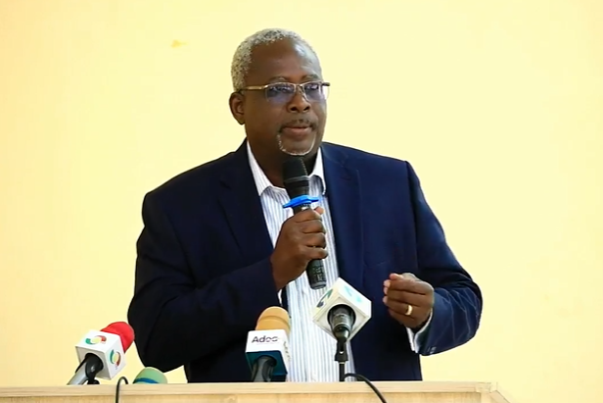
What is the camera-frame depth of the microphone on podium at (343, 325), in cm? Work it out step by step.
Edge pixels: (371, 302), (339, 381)
Real span parallel to the image plane ~ 14.9 cm
Span in the image = sqrt((371 - 339)**2 + (381 - 302)**2) = 85 px
Focal length ~ 2870 px
Distance = focal length * real span / span in the image = 2870 * 14.9 / 85 = 503.1 cm
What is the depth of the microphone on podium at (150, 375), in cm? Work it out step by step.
Edge pixels: (132, 381), (167, 381)
Real span parallel to the image plane ~ 6.2 cm
Span in the image = 167 - 132 = 35 px
Distance = focal length * real span / span in the image = 2870 * 6.2 / 35 = 508.4 cm
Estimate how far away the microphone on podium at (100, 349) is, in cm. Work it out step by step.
Edge pixels: (67, 384), (131, 327)
Real span parallel to the image plane ~ 15.1 cm
Span in the image = sqrt((131 - 67)**2 + (384 - 327)**2) = 86 px
Distance = focal length * real span / span in the image = 2870 * 15.1 / 86 = 503.9 cm
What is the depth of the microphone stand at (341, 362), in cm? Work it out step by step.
Edge pixels: (341, 337), (341, 381)
Real span parallel to the image plane ~ 7.7 cm
Span in the image = 381 - 337 = 44 px
Distance = focal length * real span / span in the image = 2870 * 7.7 / 44 = 502.2 cm
